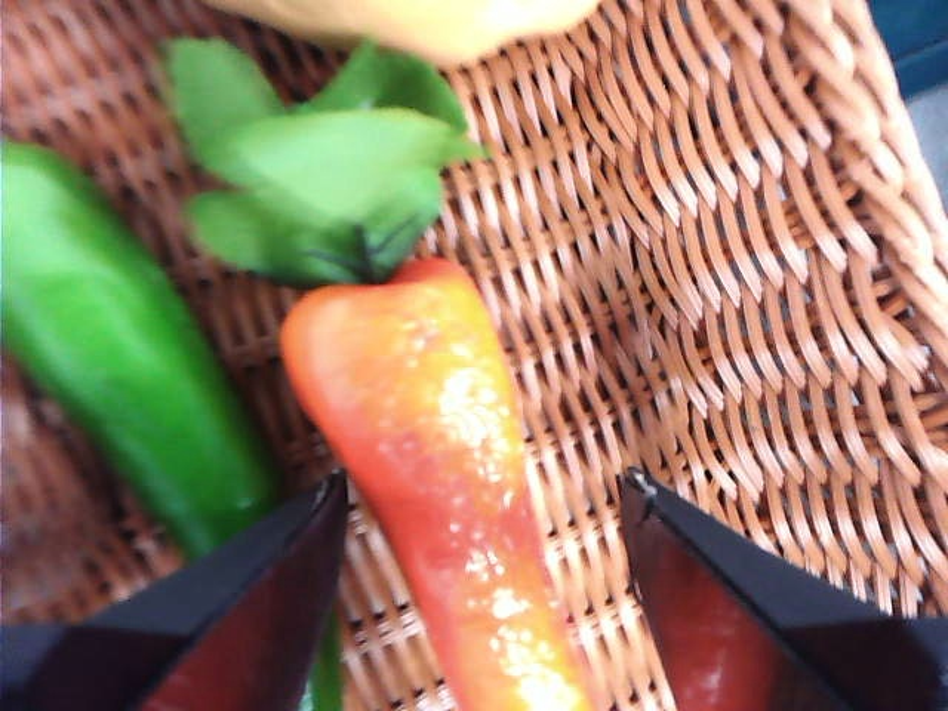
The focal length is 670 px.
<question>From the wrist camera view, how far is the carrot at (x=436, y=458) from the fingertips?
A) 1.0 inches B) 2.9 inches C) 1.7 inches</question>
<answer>A) 1.0 inches</answer>
